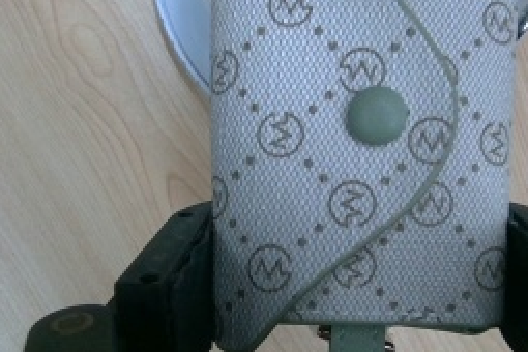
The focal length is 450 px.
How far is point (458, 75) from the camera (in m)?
0.079
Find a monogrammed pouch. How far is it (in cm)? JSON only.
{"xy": [361, 141], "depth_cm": 7.9}
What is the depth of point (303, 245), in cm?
8.1
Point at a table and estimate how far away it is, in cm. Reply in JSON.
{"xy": [7, 110], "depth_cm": 19.7}
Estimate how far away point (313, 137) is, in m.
0.079
